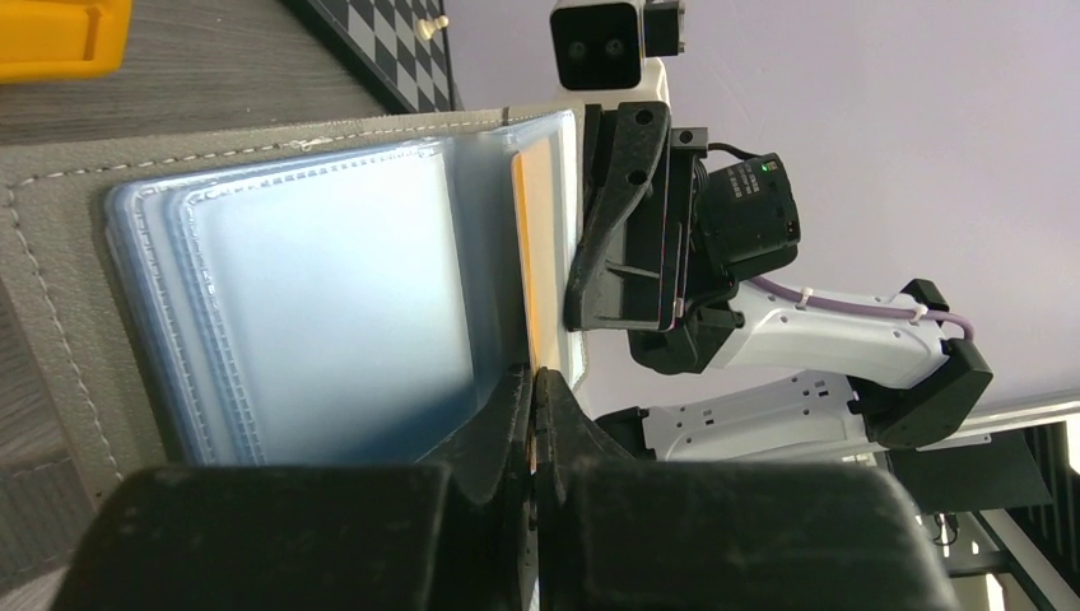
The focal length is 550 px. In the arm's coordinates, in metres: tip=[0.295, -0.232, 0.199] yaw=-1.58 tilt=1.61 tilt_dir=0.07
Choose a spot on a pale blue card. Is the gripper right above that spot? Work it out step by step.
Pale blue card: at (331, 318)
Where the gripper would land: (79, 504)
Error right in the image ≈ -0.058 m (measured in the arm's xy plane; from this camera angle, the point appears right of the landing spot)
Error up in the image ≈ -0.025 m (measured in the arm's xy plane; from this camera angle, the point appears above the landing spot)
Image right, in the arm's axes = (cos(yaw), sin(yaw)) = (cos(-1.58), sin(-1.58)) = (-0.009, -1.000)
Image up, in the arm's axes = (-sin(yaw), cos(yaw)) = (1.000, -0.009)
Move = error right × image right + error up × image up = -0.058 × (-0.009, -1.000) + (-0.025) × (1.000, -0.009) = (-0.024, 0.058) m
New position = tip + move = (0.295, -0.232) + (-0.024, 0.058) = (0.271, -0.174) m
Length of the move = √((-0.024)² + 0.058²) = 0.063 m
Lined up (within 0.02 m)? 0.063 ≥ 0.02, so no
